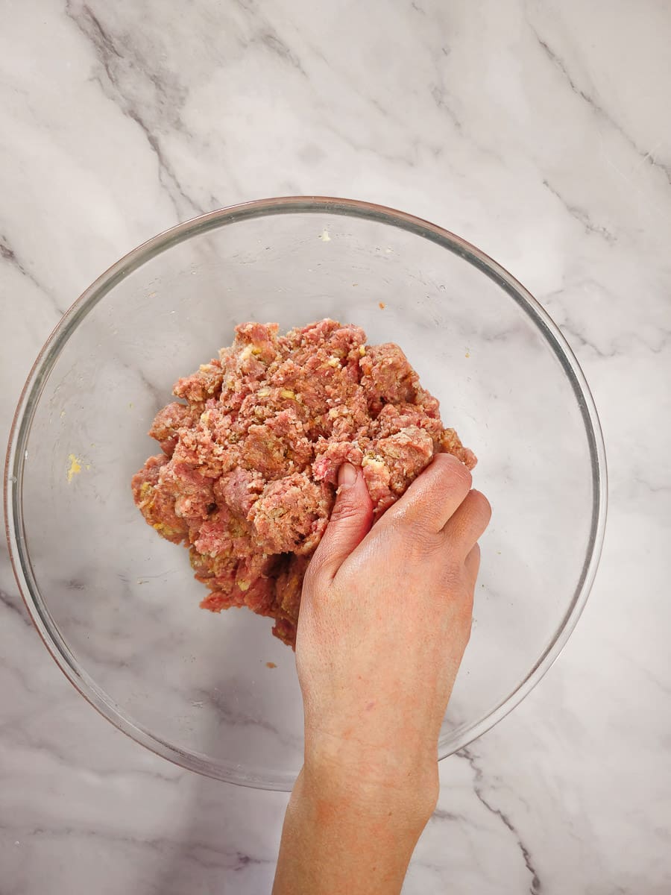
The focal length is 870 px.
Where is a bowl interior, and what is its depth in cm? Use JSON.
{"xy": [148, 576], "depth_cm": 39.3}
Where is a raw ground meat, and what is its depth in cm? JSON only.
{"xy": [282, 456], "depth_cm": 34.6}
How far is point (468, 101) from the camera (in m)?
0.424
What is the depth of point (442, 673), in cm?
34.1
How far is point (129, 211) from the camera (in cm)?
41.7
